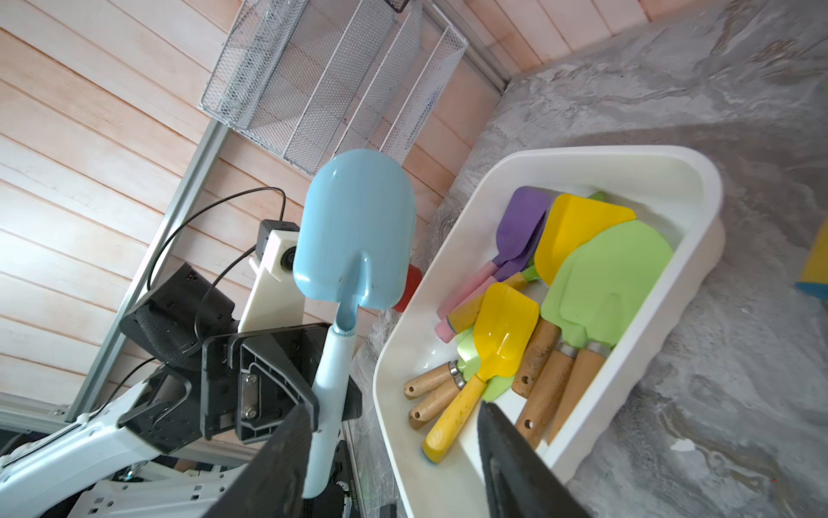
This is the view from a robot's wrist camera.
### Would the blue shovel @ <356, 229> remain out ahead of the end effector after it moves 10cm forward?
No

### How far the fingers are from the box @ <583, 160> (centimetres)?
29.8cm

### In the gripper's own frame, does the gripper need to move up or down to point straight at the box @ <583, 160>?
Up

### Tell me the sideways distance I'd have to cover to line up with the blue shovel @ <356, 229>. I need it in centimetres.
2.3cm left

